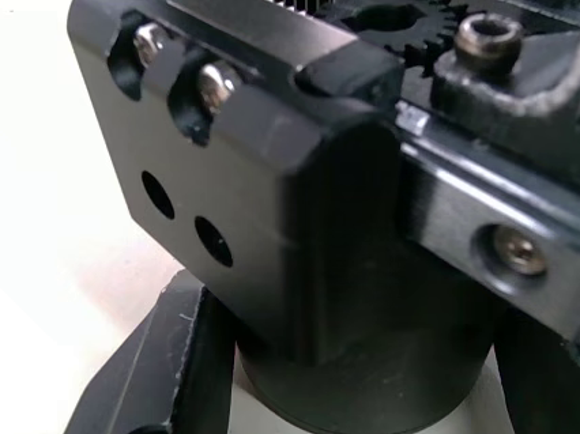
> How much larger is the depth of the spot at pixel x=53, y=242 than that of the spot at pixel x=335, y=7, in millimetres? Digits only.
54
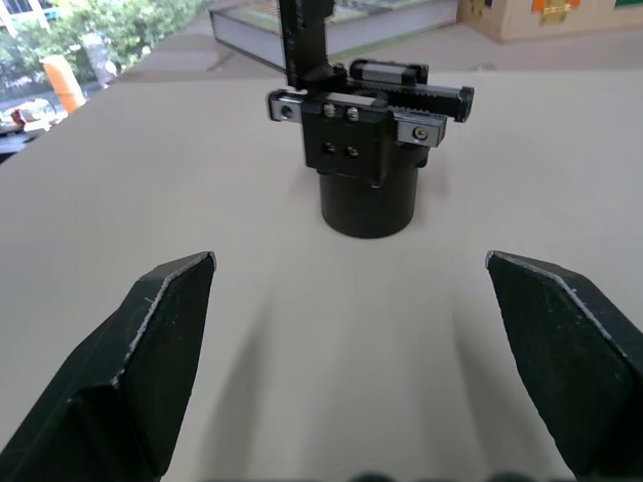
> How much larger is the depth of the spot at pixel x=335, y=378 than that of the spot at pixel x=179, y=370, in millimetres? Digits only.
61
